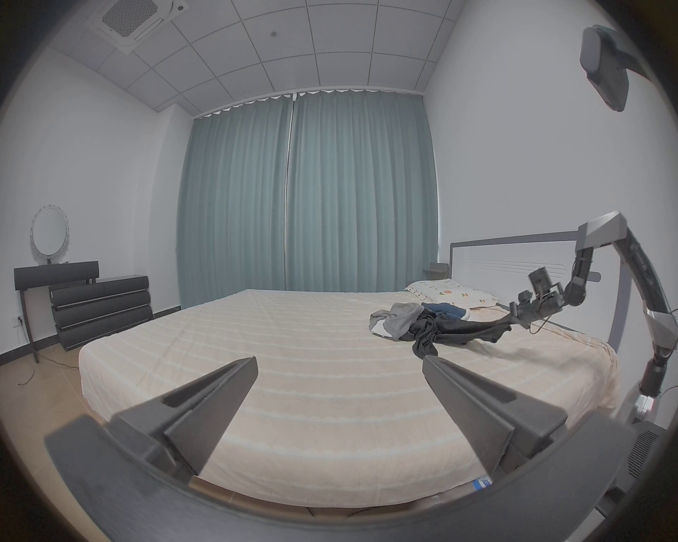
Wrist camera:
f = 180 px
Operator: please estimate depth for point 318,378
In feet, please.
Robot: Approximately 1.5 ft.
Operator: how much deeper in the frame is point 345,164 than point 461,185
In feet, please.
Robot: Approximately 1.6 ft.
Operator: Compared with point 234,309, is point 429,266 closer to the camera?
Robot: No.
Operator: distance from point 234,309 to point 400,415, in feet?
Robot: Approximately 3.4 ft.
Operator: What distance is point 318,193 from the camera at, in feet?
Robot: Approximately 6.2 ft.
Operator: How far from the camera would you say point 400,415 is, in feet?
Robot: Approximately 1.0 ft.
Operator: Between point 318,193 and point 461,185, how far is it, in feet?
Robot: Approximately 4.7 ft.
